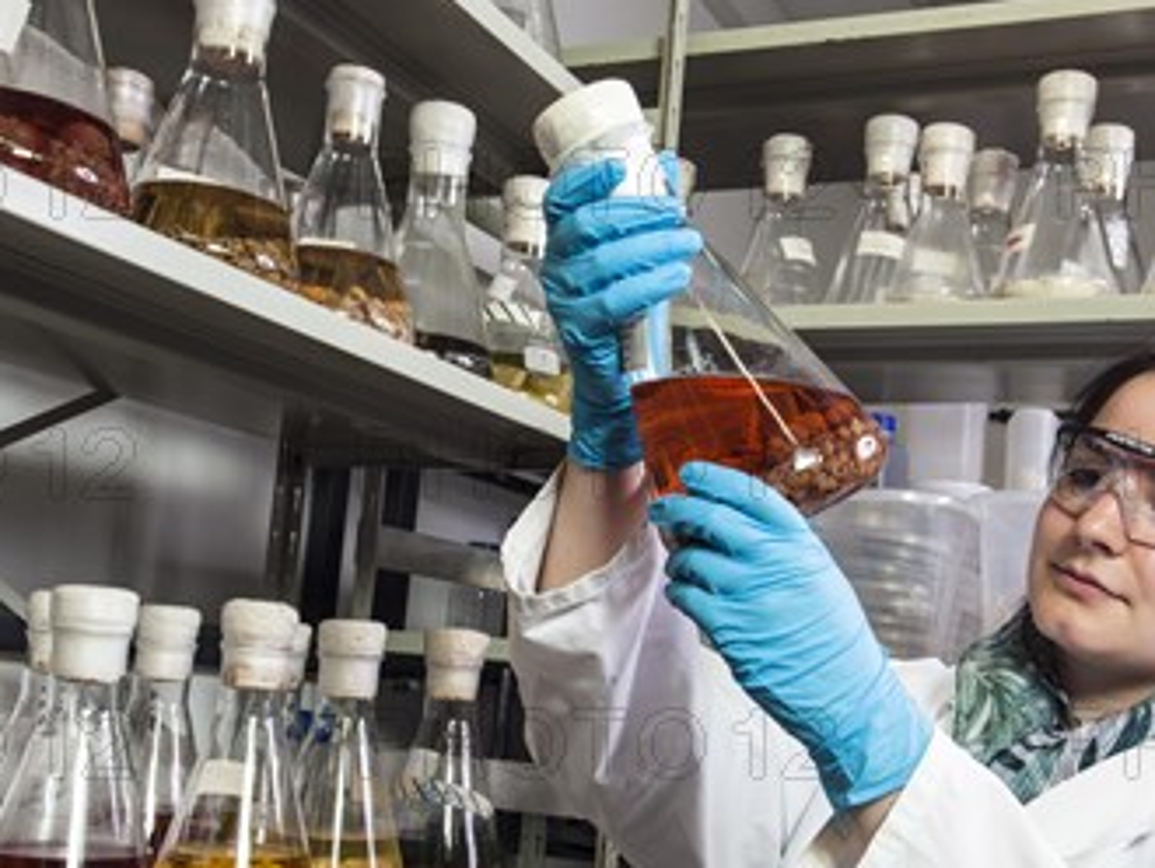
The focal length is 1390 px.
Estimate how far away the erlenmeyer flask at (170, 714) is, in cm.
107.6
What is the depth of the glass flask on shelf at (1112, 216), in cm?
160.8
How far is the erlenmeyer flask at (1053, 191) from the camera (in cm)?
161.6
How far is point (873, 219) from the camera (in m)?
1.698
